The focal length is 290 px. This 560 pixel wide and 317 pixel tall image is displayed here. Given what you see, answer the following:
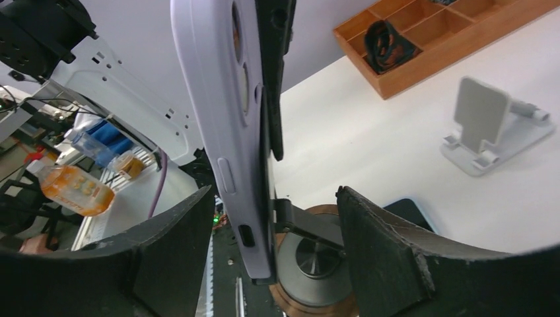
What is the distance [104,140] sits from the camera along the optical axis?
95.9 centimetres

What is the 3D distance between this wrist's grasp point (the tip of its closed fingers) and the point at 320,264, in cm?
8.5

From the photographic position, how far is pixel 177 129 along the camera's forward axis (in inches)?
15.96

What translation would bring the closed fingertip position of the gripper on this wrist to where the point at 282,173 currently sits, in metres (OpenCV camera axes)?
(0.009, 0.009, 0.380)

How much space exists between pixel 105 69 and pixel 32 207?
8.115ft

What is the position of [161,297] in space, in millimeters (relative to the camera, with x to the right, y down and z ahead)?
(-34, 40, 81)

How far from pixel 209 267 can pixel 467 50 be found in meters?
0.562

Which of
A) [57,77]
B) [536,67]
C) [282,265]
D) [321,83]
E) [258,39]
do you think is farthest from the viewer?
[321,83]

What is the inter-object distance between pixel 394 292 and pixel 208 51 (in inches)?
3.19

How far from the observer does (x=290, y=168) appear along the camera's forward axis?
52.5 cm

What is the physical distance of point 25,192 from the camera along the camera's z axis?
6.994 ft

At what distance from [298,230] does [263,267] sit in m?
0.039

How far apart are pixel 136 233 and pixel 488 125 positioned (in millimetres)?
368

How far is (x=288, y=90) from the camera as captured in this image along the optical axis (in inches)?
27.49

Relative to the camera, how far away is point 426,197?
36.6 centimetres

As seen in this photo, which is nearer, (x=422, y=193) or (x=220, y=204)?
(x=422, y=193)

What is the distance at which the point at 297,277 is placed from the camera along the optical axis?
0.207 m

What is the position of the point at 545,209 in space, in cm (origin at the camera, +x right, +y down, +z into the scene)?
(27.8, 5.2, 29.6)

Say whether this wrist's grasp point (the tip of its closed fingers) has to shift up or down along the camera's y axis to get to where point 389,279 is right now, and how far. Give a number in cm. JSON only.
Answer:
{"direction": "down", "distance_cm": 1.7}

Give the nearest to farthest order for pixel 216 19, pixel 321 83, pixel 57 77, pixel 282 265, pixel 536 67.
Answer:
pixel 216 19 → pixel 282 265 → pixel 57 77 → pixel 536 67 → pixel 321 83

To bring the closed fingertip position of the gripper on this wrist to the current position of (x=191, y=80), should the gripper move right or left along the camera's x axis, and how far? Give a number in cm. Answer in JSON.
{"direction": "left", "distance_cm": 2.3}

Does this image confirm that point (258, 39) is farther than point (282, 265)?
No

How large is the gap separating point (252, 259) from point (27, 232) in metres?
3.338

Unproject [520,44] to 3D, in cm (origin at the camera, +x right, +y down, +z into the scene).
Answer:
(37.4, -17.7, 43.7)

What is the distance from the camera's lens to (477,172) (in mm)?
347

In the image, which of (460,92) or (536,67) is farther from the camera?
(536,67)

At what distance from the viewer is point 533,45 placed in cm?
42.5
